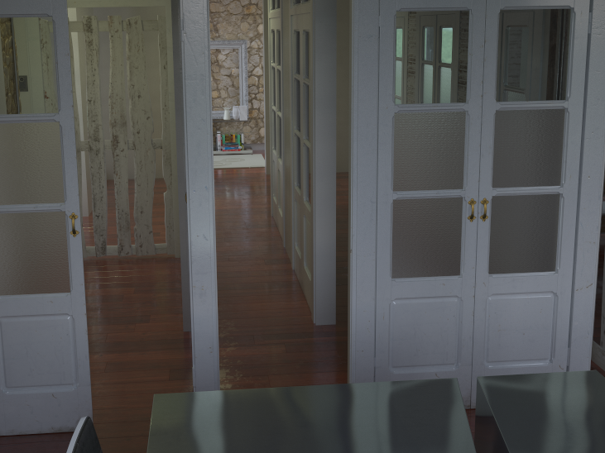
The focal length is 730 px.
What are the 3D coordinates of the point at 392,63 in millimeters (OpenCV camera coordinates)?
(430, -778, 3466)

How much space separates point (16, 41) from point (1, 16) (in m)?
0.13

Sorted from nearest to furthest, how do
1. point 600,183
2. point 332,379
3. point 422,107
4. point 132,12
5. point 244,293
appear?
point 422,107 < point 600,183 < point 332,379 < point 244,293 < point 132,12

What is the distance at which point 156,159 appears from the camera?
978 cm

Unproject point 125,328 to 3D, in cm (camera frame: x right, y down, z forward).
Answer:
(-120, 69, 498)

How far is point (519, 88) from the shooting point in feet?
11.8

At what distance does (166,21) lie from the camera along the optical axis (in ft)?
19.4

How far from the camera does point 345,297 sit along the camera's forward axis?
5571 mm

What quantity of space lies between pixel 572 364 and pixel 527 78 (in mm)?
1530

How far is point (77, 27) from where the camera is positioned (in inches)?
232

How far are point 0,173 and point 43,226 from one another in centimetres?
32

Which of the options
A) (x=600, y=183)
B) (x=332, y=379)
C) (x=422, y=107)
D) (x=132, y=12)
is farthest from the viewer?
(x=132, y=12)

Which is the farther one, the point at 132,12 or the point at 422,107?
the point at 132,12

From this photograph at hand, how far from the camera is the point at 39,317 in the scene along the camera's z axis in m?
3.57

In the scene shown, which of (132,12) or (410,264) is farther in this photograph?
(132,12)

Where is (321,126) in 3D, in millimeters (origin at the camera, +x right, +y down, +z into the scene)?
(123, -643, 4705)

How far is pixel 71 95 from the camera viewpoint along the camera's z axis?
3297mm

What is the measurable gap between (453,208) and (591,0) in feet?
3.92

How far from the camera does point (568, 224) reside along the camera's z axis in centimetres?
381

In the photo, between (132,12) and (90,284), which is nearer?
(90,284)

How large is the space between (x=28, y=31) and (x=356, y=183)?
1.70m

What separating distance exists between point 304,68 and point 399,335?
2.17 m

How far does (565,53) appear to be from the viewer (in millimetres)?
3587
